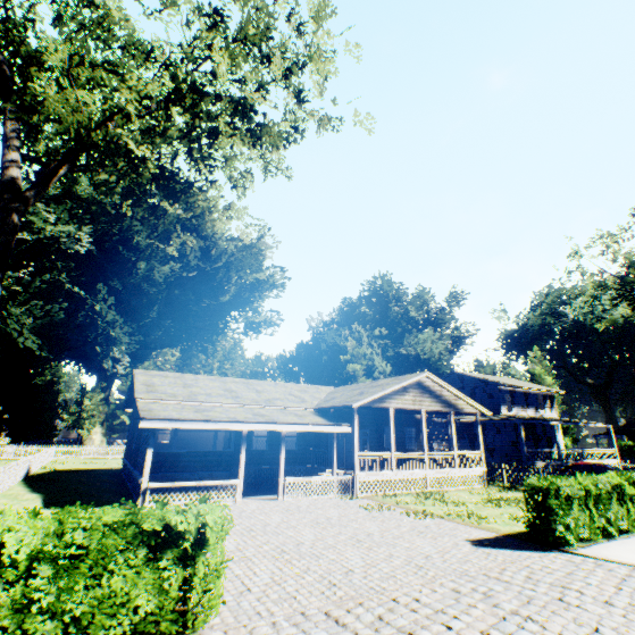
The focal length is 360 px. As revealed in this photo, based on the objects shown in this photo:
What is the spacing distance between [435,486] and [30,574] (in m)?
22.3

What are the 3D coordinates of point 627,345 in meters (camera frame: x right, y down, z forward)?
(60.66, 5.49, 71.16)

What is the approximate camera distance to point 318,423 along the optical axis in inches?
736

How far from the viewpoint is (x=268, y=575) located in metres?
8.30

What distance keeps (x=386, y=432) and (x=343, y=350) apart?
2402 centimetres

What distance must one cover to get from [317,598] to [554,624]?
4106 millimetres

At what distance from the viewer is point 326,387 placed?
30.5 metres

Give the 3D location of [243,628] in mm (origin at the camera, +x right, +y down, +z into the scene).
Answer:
(-1190, 5022, 6050)

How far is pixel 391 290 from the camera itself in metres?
62.4

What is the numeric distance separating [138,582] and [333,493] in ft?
47.8

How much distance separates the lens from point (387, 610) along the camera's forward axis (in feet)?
22.0

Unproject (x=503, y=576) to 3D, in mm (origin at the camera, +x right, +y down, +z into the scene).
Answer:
(4232, 5867, 8444)

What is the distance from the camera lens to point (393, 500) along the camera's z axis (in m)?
18.0

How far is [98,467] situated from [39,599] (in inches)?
1179

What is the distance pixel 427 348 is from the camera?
169 feet

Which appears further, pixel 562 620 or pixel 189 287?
pixel 189 287

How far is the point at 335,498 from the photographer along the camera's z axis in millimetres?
18230

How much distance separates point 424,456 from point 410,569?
13.7 metres

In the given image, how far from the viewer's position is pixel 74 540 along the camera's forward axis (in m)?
5.34

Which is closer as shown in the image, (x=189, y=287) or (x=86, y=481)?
(x=86, y=481)

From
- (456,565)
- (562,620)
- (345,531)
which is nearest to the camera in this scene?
(562,620)

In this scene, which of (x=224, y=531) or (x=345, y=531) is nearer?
(x=224, y=531)

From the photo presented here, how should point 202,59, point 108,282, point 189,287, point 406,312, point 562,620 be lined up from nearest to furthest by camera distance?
point 562,620, point 202,59, point 108,282, point 189,287, point 406,312
